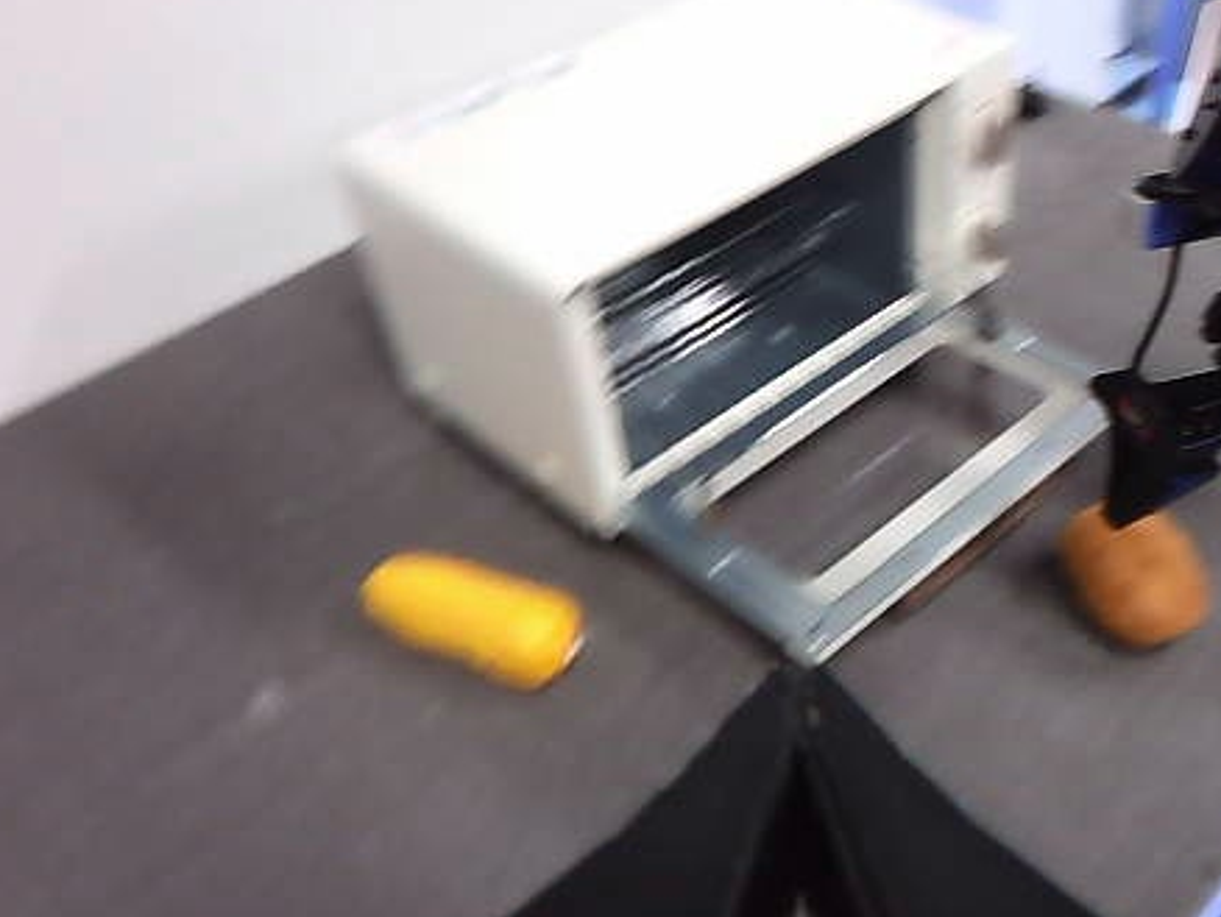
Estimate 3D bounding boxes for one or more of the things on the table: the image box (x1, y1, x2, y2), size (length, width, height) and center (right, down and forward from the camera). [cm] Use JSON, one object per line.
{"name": "yellow corn", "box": [360, 552, 583, 691], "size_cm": [12.7, 4.6, 4.0], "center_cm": [-7.2, 8.8, 69.1]}

